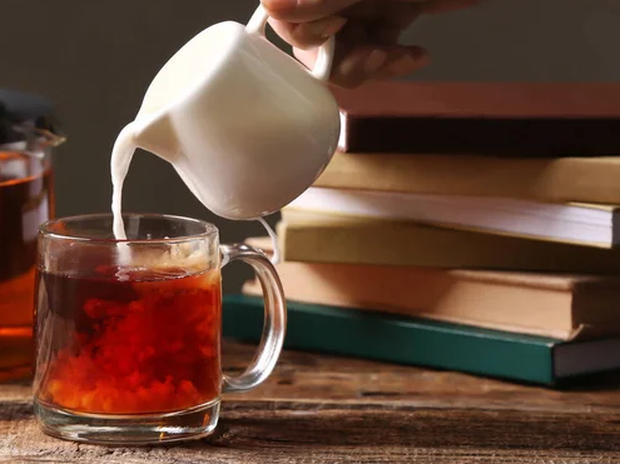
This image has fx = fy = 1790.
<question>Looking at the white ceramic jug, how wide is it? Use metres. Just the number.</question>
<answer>0.079</answer>
